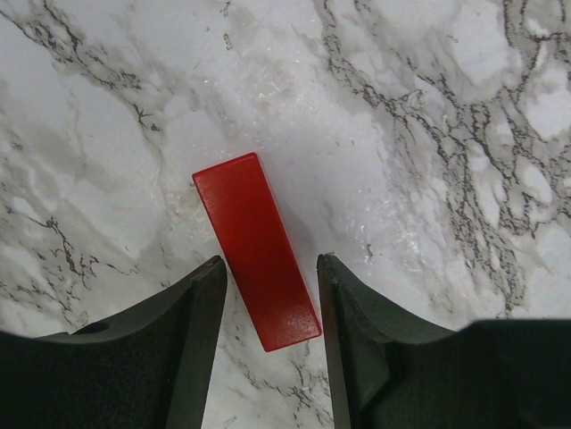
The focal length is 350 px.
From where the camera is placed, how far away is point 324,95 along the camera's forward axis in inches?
5.89

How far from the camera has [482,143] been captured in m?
0.155

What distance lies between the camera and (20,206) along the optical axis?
0.157 meters

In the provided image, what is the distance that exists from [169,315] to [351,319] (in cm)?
4.3

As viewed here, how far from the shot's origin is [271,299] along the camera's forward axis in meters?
0.152

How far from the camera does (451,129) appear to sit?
0.154 metres

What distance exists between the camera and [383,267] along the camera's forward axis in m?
0.166

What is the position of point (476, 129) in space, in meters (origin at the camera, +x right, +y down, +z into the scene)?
(0.083, -0.040, 0.154)

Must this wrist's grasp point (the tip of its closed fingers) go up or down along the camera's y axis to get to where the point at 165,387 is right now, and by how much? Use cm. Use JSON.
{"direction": "down", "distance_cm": 1.8}

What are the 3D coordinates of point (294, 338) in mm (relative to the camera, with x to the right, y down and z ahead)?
(3, 54, 158)

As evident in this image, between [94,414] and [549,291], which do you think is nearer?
[94,414]

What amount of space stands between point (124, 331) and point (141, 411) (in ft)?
0.052

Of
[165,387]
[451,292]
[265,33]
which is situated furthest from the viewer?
[451,292]

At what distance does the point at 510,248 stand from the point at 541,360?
0.158m

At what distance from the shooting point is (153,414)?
7.1cm

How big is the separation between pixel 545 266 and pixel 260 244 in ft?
0.455

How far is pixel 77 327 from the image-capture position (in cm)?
17.0

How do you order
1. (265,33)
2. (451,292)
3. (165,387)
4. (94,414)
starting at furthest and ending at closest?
(451,292) > (265,33) > (165,387) > (94,414)

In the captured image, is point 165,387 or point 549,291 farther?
point 549,291

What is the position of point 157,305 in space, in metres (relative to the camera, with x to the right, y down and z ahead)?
(-0.034, 0.022, 0.090)

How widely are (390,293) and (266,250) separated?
0.067 metres

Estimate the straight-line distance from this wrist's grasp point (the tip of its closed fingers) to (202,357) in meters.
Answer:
0.052

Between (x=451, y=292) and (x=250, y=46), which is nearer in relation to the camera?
(x=250, y=46)

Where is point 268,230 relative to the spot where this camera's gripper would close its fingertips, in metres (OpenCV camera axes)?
(-0.001, -0.014, -0.004)

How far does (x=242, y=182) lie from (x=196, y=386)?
0.246 feet

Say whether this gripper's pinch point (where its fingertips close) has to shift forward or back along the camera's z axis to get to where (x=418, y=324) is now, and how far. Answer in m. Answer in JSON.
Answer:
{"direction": "back", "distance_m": 0.074}

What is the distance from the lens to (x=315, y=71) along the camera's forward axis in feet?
0.485
